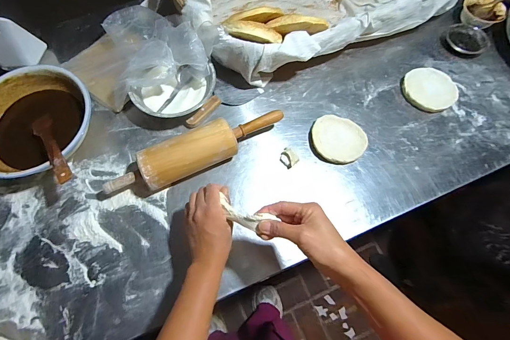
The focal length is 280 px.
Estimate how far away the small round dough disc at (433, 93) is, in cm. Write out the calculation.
Opposite edges: (401, 89), (458, 89)
Actual span ≈ 13.0 cm
Apparent span = 458 - 401 = 57 px
Depth = focal length × actual span / apparent span = 280 × 13.0 / 57 = 63.9 cm
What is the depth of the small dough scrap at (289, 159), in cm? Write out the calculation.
Opposite edges: (283, 150), (296, 164)
Actual span ≈ 4.0 cm
Apparent span = √((296 - 283)² + (164 - 150)²) = 19 px
Depth = focal length × actual span / apparent span = 280 × 4.0 / 19 = 58.9 cm
